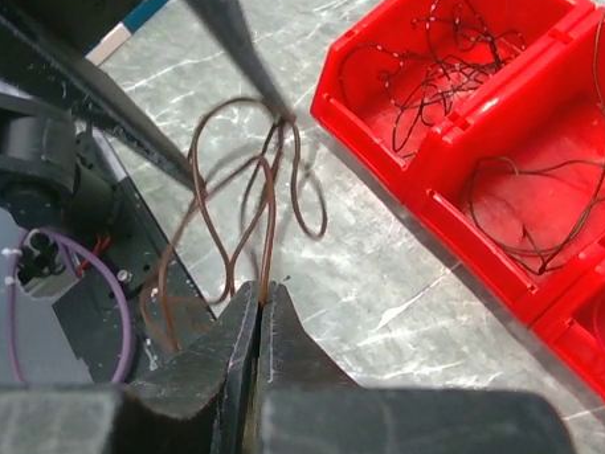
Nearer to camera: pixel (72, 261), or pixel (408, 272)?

pixel (408, 272)

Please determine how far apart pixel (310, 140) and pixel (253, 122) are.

2.5 inches

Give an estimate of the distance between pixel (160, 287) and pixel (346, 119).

8.4 inches

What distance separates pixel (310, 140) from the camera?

18.6 inches

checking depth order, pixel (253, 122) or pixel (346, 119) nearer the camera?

pixel (346, 119)

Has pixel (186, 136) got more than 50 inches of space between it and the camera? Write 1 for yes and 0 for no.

0

